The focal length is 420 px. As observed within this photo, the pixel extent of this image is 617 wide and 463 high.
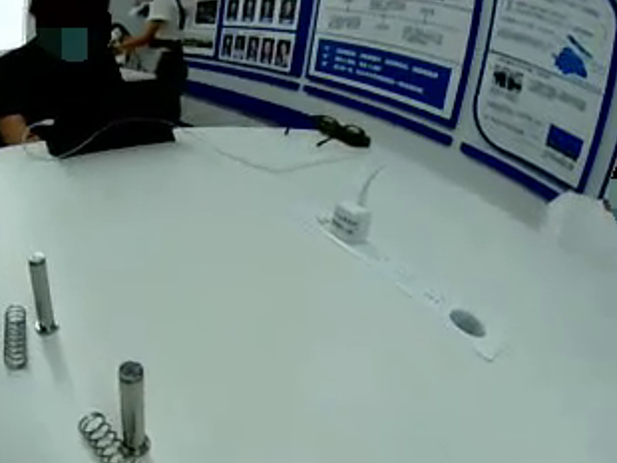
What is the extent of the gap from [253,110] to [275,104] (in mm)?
282

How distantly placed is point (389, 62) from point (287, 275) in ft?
7.568

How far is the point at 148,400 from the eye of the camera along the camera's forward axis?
0.693ft

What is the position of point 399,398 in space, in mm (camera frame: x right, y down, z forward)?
(66, 110, 267)

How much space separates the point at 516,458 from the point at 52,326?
34.0 cm

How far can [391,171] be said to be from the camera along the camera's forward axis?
2.881ft

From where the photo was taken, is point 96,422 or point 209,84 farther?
point 209,84

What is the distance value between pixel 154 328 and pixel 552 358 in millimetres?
390

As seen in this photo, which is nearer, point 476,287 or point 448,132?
point 476,287

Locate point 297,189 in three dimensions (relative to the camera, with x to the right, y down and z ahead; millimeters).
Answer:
(-14, -61, 609)

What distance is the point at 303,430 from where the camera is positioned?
0.730 feet

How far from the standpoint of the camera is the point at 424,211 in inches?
26.73

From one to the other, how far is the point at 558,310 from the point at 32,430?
1.939 feet

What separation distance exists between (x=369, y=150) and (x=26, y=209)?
822mm

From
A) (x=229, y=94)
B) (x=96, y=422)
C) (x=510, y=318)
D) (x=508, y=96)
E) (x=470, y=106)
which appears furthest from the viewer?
(x=229, y=94)

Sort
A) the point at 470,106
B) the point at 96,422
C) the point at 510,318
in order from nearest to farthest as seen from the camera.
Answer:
the point at 96,422, the point at 510,318, the point at 470,106

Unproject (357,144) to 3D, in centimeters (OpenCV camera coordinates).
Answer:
(12.5, -21.8, 102.6)

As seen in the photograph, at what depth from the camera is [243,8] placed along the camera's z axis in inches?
125.53

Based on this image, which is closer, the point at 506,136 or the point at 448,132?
the point at 506,136

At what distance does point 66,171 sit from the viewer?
51.8cm

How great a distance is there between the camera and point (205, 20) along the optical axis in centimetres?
360.0

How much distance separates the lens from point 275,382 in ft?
0.827

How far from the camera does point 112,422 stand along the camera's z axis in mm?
190
